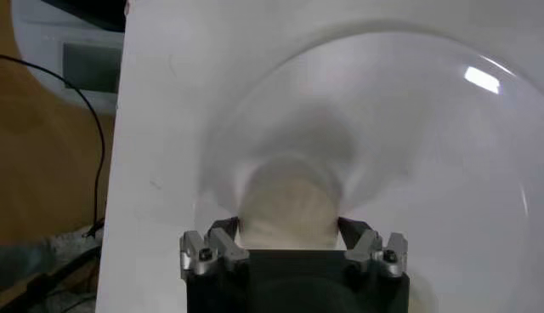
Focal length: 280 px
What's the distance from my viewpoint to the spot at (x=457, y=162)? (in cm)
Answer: 24.1 centimetres
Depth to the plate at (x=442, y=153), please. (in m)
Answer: 0.241 metres
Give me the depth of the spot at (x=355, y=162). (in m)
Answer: 0.245 metres
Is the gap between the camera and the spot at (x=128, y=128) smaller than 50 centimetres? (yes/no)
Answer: yes
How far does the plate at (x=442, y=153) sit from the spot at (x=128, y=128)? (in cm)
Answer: 28.0 centimetres
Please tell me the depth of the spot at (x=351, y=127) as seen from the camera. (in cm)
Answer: 24.3 centimetres
